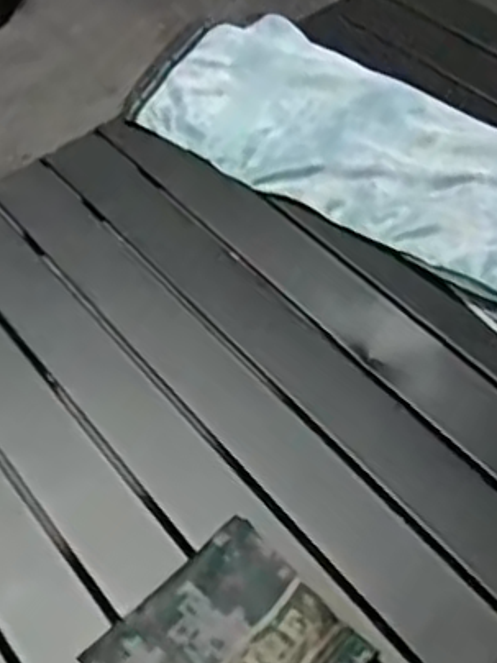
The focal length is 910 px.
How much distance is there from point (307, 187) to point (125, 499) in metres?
0.30

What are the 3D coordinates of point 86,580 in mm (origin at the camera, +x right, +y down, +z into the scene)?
(-100, 155, 605)

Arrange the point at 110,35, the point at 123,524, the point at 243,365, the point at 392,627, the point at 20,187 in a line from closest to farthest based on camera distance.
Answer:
the point at 392,627, the point at 123,524, the point at 243,365, the point at 20,187, the point at 110,35

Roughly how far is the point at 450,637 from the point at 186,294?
0.33 metres

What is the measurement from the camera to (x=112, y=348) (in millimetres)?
714

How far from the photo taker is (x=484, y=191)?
0.71 m

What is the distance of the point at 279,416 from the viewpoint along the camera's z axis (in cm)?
65.7

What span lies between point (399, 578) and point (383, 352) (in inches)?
6.80

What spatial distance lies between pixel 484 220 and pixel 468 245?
32mm

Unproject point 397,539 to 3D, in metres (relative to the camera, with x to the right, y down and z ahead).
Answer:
(0.096, 0.131, 0.587)

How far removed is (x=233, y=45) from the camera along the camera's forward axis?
87.1cm

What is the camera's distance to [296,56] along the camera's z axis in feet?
2.80

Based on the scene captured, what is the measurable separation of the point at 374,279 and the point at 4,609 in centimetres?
34.6

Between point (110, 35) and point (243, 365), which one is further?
point (110, 35)

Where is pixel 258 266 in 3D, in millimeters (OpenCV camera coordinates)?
(9, -54, 750)

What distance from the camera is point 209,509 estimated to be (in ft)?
2.02

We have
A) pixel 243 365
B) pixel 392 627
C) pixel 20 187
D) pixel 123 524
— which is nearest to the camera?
pixel 392 627

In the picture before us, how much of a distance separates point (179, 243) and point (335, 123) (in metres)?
0.18

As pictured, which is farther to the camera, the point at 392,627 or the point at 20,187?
the point at 20,187

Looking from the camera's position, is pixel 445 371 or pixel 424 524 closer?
pixel 424 524

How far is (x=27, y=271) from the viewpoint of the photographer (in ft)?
2.55

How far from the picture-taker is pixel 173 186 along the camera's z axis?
2.675 ft

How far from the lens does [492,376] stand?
64.7 cm
